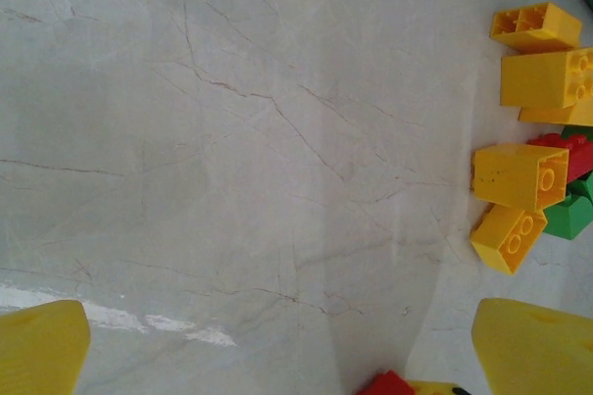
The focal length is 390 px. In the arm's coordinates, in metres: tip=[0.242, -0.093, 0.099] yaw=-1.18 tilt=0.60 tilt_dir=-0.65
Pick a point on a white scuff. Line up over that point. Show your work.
White scuff: pixel (2, 296)
Going straight down, the gripper lands at: (179, 230)
Gap right in the image ≈ -0.064 m
Gap up in the image ≈ -0.015 m
Image right, in the arm's axes = (cos(yaw), sin(yaw)) = (cos(-1.18), sin(-1.18)) = (0.381, -0.925)
Image up, in the arm's axes = (-sin(yaw), cos(yaw)) = (0.925, 0.381)
Move = gap right · image right + gap up · image up = -0.064 · (0.381, -0.925) + (-0.015) · (0.925, 0.381) = (-0.038, 0.053) m
New position = tip + move = (0.242, -0.093) + (-0.038, 0.053) = (0.204, -0.040) m
Length of the move = √((-0.038)² + 0.053²) = 0.065 m
Already lined up (within 0.02 m)? 0.065 ≥ 0.02, so no
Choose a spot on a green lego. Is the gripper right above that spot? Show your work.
Green lego: pixel (568, 217)
Going straight down, the gripper lands at: (179, 230)
Gap right in the image ≈ 0.257 m
Gap up in the image ≈ -0.024 m (measured in the arm's xy plane; from this camera angle, the point appears above the landing spot)
Image right, in the arm's axes = (cos(yaw), sin(yaw)) = (cos(-1.18), sin(-1.18)) = (0.381, -0.925)
Image up, in the arm's axes = (-sin(yaw), cos(yaw)) = (0.925, 0.381)
Move = gap right · image right + gap up · image up = 0.257 · (0.381, -0.925) + (-0.024) · (0.925, 0.381) = (0.076, -0.247) m
New position = tip + move = (0.242, -0.093) + (0.076, -0.247) = (0.318, -0.340) m
Length of the move = √(0.076² + (-0.247)²) = 0.258 m
Lined up (within 0.02 m)? 0.258 ≥ 0.02, so no
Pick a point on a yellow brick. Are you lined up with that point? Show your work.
Yellow brick: pixel (516, 175)
Going straight down, the gripper lands at: (179, 230)
Gap right in the image ≈ 0.187 m
Gap up in the image ≈ 0.011 m
Image right, in the arm's axes = (cos(yaw), sin(yaw)) = (cos(-1.18), sin(-1.18)) = (0.381, -0.925)
Image up, in the arm's axes = (-sin(yaw), cos(yaw)) = (0.925, 0.381)
Move = gap right · image right + gap up · image up = 0.187 · (0.381, -0.925) + 0.011 · (0.925, 0.381) = (0.081, -0.169) m
New position = tip + move = (0.242, -0.093) + (0.081, -0.169) = (0.323, -0.262) m
Length of the move = √(0.081² + (-0.169)²) = 0.187 m
Lined up (within 0.02 m)? 0.187 ≥ 0.02, so no
